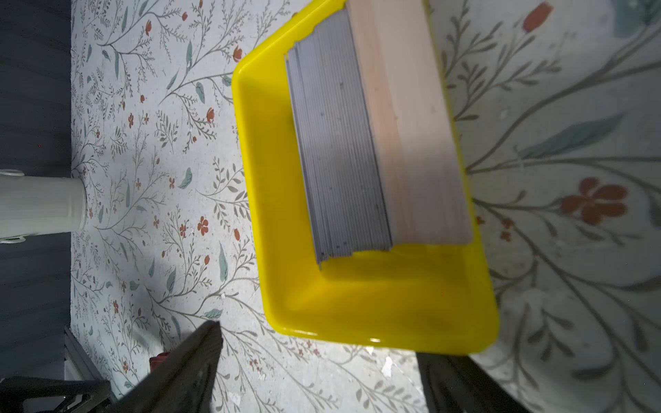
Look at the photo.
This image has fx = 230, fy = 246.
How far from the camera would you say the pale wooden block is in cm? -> 7.5
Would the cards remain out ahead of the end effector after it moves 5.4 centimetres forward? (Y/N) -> N
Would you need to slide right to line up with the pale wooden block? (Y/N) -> Y
